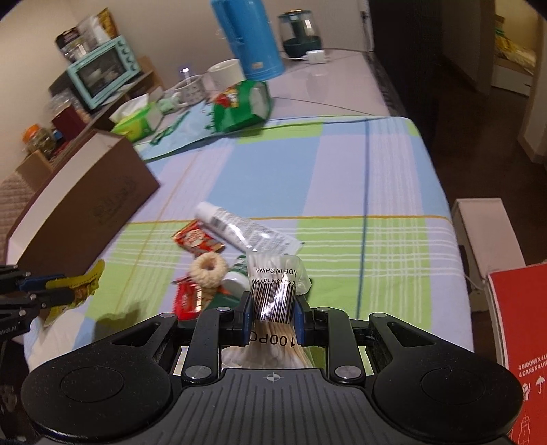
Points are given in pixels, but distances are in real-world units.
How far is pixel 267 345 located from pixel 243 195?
25.8 centimetres

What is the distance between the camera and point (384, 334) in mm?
72

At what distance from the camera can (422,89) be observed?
0.78m

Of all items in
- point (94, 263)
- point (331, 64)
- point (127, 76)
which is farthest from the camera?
point (127, 76)

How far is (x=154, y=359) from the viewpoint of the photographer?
2.32 inches

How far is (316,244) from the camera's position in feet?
0.91

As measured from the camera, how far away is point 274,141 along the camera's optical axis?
0.41 m

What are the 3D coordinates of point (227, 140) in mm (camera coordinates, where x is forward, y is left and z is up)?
(447, 82, 180)

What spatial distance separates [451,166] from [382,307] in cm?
149.8

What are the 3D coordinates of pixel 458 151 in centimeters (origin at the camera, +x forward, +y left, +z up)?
(128.2, -122.7, 56.5)

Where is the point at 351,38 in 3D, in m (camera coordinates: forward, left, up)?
(0.925, -0.390, 0.970)

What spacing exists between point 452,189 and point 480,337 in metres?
0.82

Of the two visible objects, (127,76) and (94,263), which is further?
(127,76)

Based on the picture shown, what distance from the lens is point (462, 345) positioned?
0.572ft

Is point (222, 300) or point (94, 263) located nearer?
point (222, 300)

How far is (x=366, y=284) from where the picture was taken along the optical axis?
9.36 inches

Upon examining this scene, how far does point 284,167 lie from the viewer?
0.36 meters

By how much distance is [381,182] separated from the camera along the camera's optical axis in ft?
1.00

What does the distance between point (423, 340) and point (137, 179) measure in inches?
17.24

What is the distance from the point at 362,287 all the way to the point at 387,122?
300 millimetres

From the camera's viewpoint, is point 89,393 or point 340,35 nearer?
point 89,393

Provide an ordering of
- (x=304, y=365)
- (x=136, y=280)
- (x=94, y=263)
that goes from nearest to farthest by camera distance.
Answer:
(x=304, y=365)
(x=136, y=280)
(x=94, y=263)

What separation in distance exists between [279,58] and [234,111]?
0.34 meters
